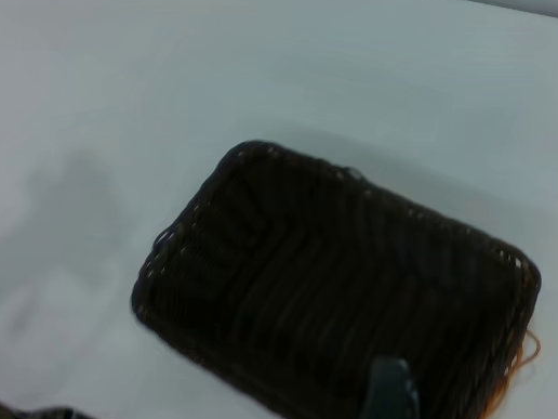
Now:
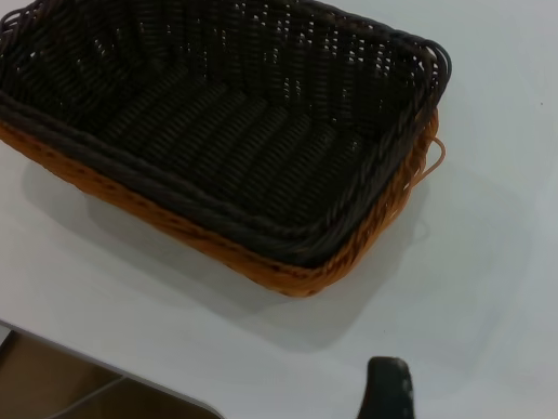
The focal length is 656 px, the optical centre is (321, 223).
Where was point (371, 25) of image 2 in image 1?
[468, 231]
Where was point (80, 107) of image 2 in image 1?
[222, 281]
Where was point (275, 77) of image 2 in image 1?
[382, 245]
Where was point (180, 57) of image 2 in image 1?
[299, 220]
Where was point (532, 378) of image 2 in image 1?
out of view
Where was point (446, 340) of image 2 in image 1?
out of view
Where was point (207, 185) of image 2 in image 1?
[331, 348]
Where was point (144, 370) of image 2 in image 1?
out of view
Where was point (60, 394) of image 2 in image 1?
hidden
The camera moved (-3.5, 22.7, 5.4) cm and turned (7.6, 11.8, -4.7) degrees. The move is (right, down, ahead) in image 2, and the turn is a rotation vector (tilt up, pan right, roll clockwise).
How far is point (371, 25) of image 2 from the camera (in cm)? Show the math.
Same point in image 1: (468, 231)
Lens distortion: small
Without the rotation = (468, 231) rotated by (-7.6, -11.8, 4.7) degrees = (327, 324)
Parallax in y = 324 - 25 = 299 px
Pixels from centre = 324 - 223 = 101 px
Depth = (focal length * move down - pixels from centre * move ahead) / parallax = (656 * 22.7 - 101 * 5.4) / 299 = (14891.2 - 545.4) / 299 = 14345.8 / 299 = 48.0 cm
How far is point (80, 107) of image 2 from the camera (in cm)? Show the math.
Same point in image 1: (222, 281)
Lens distortion: small
Without the rotation = (222, 281) rotated by (-7.6, -11.8, 4.7) degrees = (65, 361)
Parallax in y = 361 - 107 = 254 px
Pixels from centre = 361 - 223 = 138 px
Depth = (focal length * move down - pixels from centre * move ahead) / parallax = (656 * 22.7 - 138 * 5.4) / 254 = (14891.2 - 745.2) / 254 = 14146 / 254 = 55.7 cm
